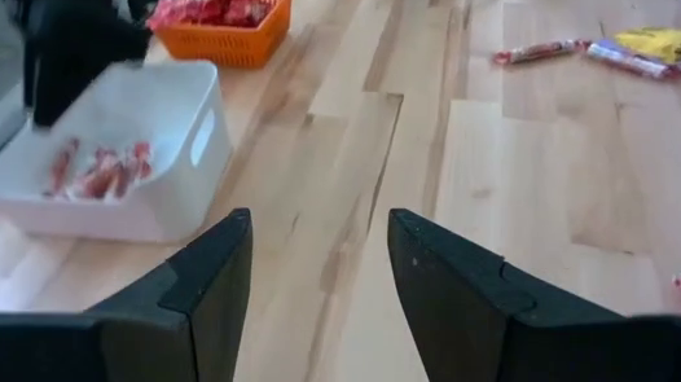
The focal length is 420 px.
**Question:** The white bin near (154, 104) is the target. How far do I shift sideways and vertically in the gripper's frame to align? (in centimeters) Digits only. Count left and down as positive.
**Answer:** [13.2, 3.6]

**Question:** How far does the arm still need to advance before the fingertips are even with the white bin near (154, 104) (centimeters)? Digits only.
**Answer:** 28.9

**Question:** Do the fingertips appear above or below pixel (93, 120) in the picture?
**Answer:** below

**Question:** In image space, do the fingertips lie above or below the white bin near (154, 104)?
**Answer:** below

